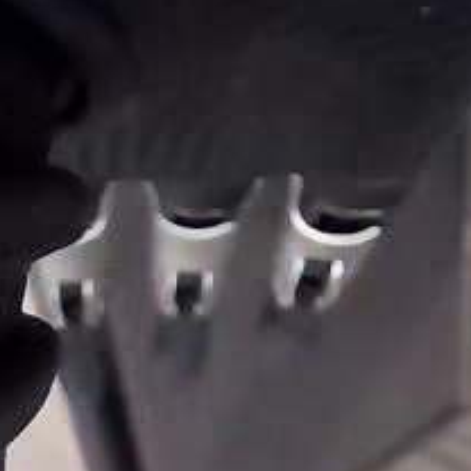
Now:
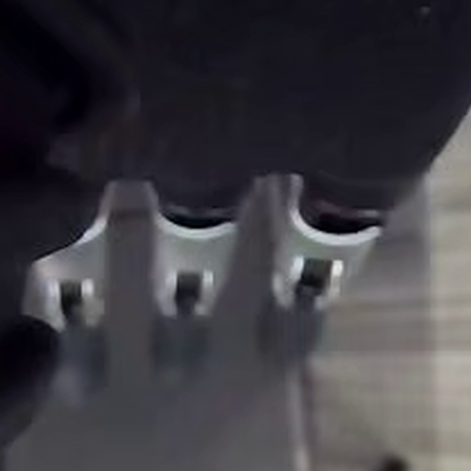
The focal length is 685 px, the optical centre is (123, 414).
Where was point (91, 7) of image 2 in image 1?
on the gripper
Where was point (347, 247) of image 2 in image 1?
on the gripper
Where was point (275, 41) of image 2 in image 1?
on the gripper
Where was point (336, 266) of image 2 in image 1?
on the gripper
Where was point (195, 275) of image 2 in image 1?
on the gripper
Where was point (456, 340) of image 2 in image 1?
out of view
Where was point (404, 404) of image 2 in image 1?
out of view
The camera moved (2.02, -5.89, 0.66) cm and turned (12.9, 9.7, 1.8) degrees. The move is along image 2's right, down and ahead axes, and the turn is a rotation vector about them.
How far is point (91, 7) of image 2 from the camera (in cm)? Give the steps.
Match in image 1: it moves with the camera, so can't triangulate
Depth ≈ 5.2 cm
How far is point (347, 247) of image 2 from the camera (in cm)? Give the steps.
Match in image 1: it moves with the camera, so can't triangulate
Depth ≈ 12.3 cm
